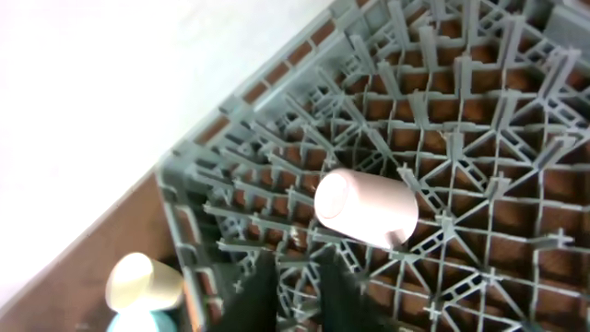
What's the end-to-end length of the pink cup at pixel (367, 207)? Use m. 0.103
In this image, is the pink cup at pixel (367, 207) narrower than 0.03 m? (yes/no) No.
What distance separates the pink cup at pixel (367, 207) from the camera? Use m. 0.269
